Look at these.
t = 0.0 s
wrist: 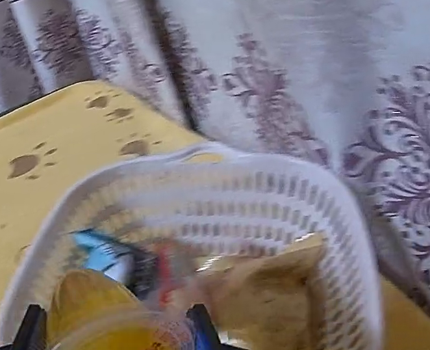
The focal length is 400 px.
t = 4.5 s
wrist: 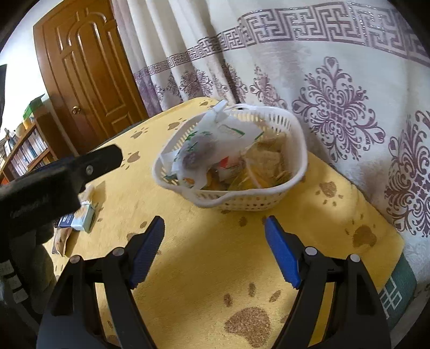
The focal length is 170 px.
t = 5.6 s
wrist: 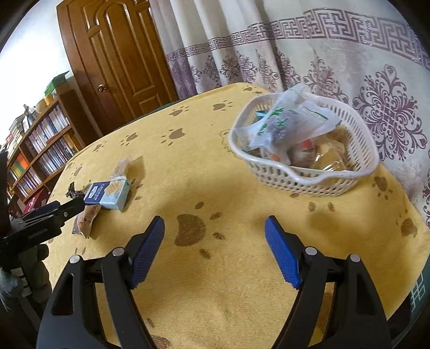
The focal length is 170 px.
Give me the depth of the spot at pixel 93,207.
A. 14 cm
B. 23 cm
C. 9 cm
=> B
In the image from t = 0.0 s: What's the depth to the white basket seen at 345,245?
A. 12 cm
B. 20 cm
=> B
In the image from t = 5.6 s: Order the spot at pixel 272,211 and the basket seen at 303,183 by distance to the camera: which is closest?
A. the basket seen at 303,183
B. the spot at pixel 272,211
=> A
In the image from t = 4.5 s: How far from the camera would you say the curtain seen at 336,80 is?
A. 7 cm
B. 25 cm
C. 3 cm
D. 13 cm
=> D
